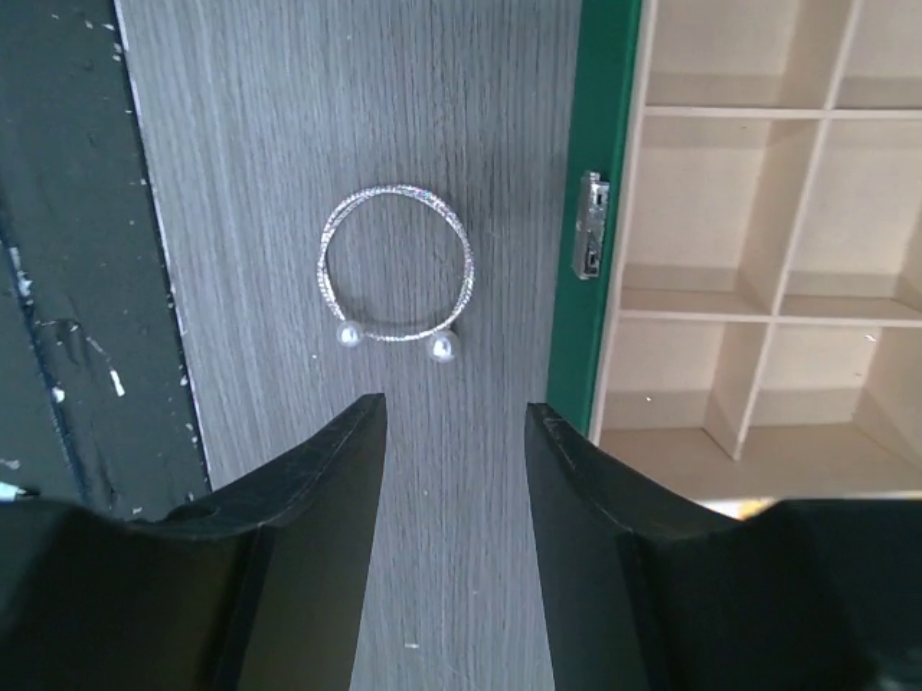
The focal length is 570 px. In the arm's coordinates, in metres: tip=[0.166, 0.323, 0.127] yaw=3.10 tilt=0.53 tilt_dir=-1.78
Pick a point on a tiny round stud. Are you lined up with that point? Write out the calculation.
Tiny round stud: pixel (350, 331)
Going straight down, the gripper lands at: (432, 299)
Gap right in the picture ≈ -0.036 m
Gap up in the picture ≈ -0.014 m
Picture right, in the arm's axes = (cos(yaw), sin(yaw)) = (cos(3.10), sin(3.10)) = (-0.999, 0.042)
Picture up, in the arm's axes = (-sin(yaw), cos(yaw)) = (-0.042, -0.999)
Move = gap right × picture right + gap up × picture up = -0.036 × (-0.999, 0.042) + (-0.014) × (-0.042, -0.999) = (0.037, 0.012) m
New position = tip + move = (0.166, 0.323) + (0.037, 0.012) = (0.203, 0.335) m
Distance to move = √(0.037² + 0.012²) = 0.039 m
Lined up (within 0.02 m)? 0.039 ≥ 0.02, so no
